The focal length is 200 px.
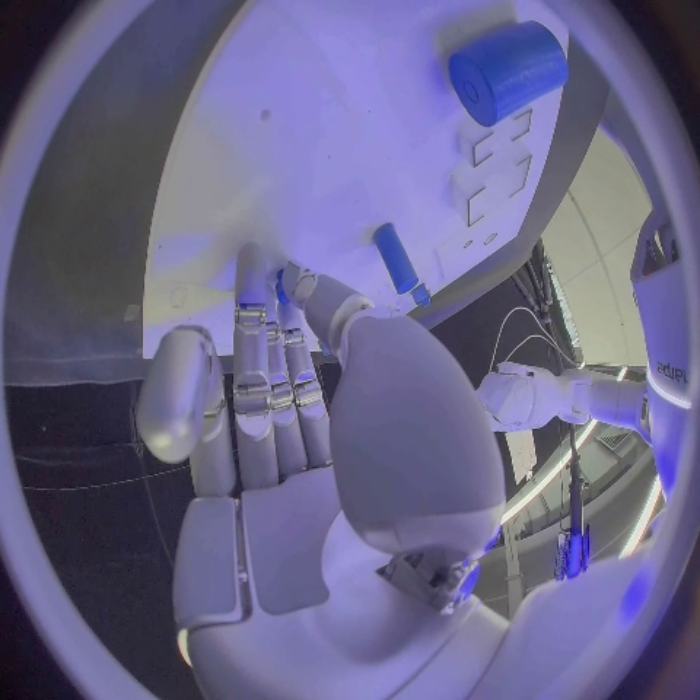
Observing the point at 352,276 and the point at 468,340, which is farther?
the point at 468,340

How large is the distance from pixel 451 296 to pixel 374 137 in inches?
16.61

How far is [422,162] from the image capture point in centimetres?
9.6

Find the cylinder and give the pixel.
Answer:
(506, 72)

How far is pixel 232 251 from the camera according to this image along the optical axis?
0.102 metres

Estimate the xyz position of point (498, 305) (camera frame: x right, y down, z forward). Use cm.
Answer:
(59.4, -13.6, 60.6)

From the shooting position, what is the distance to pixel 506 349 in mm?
593

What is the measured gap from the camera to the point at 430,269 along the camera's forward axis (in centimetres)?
23.2

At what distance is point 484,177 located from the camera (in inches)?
3.89

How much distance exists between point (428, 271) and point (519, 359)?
664mm

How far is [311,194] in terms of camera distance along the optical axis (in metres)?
0.094

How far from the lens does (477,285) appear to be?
0.442m

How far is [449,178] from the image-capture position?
11.2cm

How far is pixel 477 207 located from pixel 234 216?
17.6 centimetres

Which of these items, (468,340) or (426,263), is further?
(468,340)

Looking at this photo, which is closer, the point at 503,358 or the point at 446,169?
the point at 446,169

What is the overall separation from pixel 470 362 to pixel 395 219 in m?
0.690

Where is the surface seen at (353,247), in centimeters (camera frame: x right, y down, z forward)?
(0.9, -6.5, 14.8)
